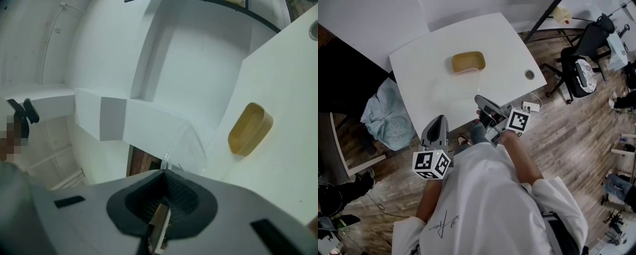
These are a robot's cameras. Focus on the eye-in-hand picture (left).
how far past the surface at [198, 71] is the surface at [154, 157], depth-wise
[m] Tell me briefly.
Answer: Around 0.411 m deeper.
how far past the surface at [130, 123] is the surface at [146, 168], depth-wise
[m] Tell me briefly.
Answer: Around 0.364 m deeper.
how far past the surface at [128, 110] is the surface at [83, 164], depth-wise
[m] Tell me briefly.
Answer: Around 0.937 m deeper.
